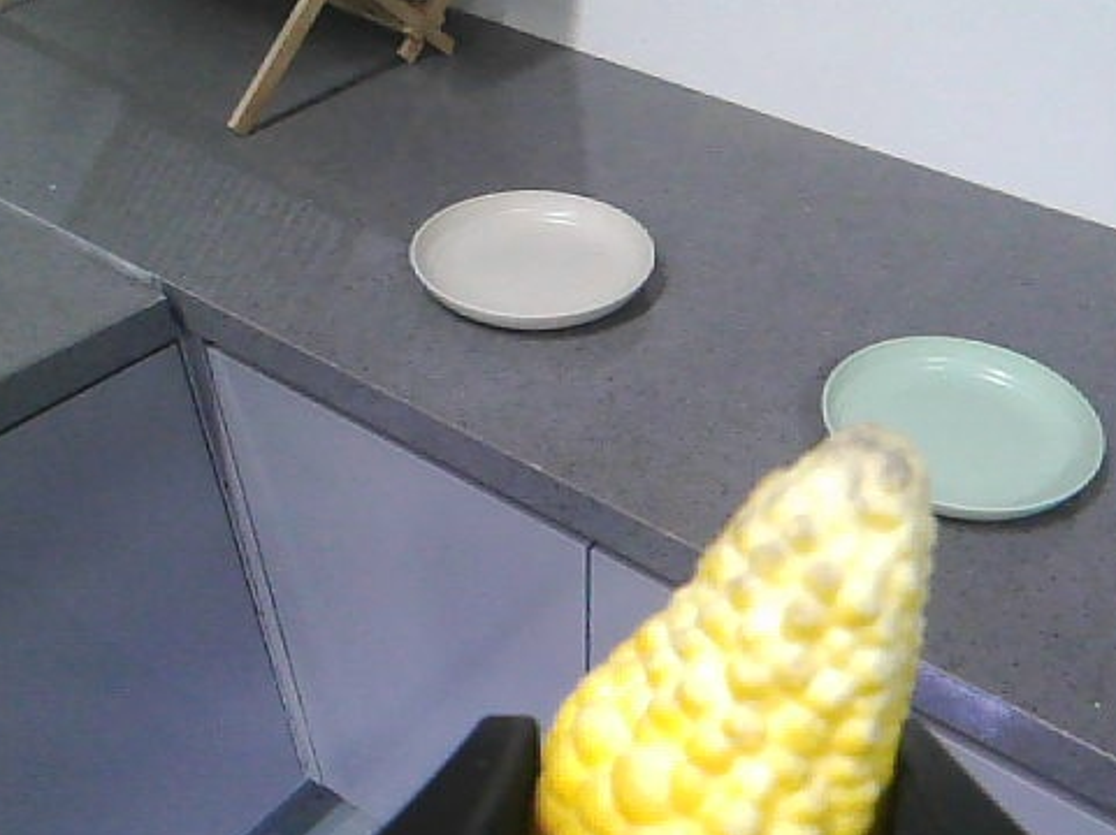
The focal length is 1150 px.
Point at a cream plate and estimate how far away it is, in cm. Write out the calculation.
Location: (532, 260)
Edges: (411, 259), (653, 259)
Apparent span = 653 − 411 = 242 px
Real span ≈ 19.6 cm
Distance = focal length × real span / apparent span = 1150 × 19.6 / 242 = 93.1 cm
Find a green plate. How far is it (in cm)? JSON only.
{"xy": [1008, 434], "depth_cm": 84.7}
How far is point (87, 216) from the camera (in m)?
0.992
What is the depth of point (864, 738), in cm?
10.2
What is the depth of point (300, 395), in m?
0.928
